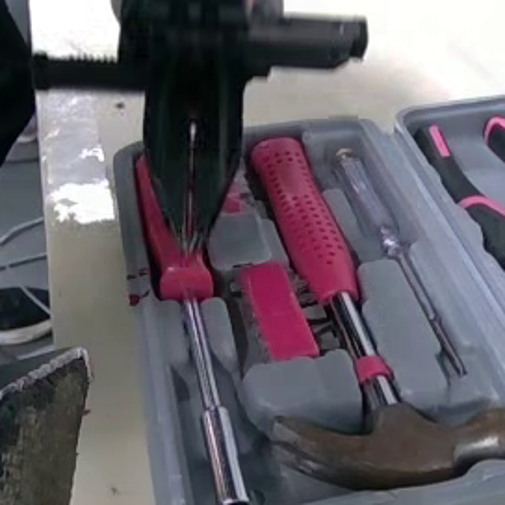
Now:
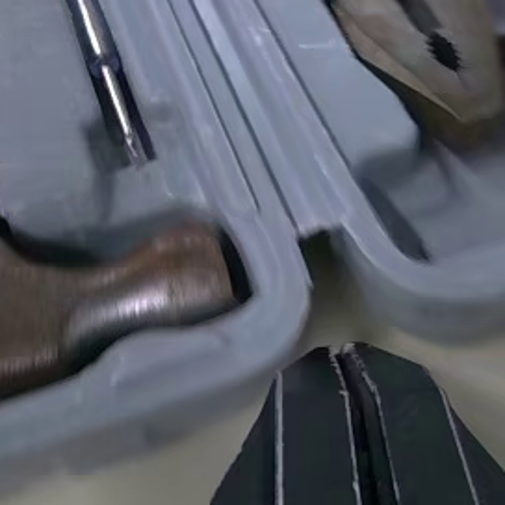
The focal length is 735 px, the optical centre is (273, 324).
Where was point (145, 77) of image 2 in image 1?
[461, 331]
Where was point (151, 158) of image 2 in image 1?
[464, 373]
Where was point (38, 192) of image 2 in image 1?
[420, 386]
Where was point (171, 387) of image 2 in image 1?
out of view
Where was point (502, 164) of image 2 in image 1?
out of view
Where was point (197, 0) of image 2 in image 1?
[483, 292]
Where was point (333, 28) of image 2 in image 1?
out of view
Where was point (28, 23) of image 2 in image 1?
[395, 295]
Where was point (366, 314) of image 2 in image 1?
out of view
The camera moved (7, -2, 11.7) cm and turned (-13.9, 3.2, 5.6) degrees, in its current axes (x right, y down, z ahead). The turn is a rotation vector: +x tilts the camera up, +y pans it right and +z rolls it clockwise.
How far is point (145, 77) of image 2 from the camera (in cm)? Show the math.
In image 1: (461, 331)
Lens distortion: small
Corrected for the turn = (461, 331) rotated by (13.9, -3.2, -5.6) degrees = (414, 134)
Parallax in x = 414 − 145 = 269 px
Pixels from centre = 414 − 273 = 141 px
Depth = (focal length × move right − pixels from centre × move ahead) ÷ parallax = (735 × 7 − 141 × 11.7) ÷ 269 = (5145 − 1649.7) ÷ 269 = 3495.3 ÷ 269 = 13.0 cm
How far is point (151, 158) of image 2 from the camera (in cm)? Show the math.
In image 1: (464, 373)
Lens distortion: small
Corrected for the turn = (464, 373) rotated by (13.9, -3.2, -5.6) degrees = (418, 177)
Parallax in x = 418 − 151 = 267 px
Pixels from centre = 418 − 273 = 145 px
Depth = (focal length × move right − pixels from centre × move ahead) ÷ parallax = (735 × 7 − 145 × 11.7) ÷ 267 = (5145 − 1696.5) ÷ 267 = 3448.5 ÷ 267 = 12.9 cm
